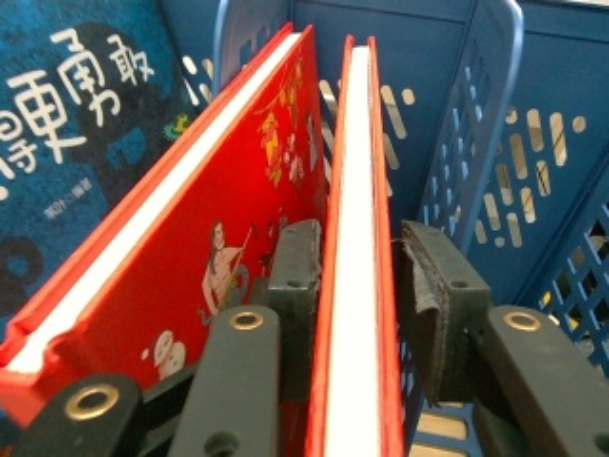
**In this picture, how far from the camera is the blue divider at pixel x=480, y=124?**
13.0 centimetres.

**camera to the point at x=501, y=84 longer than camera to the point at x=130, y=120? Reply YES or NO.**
NO.

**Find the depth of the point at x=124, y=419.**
5.0 centimetres.

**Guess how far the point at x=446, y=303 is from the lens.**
7.1 centimetres.

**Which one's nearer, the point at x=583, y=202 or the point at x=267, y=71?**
The point at x=267, y=71.

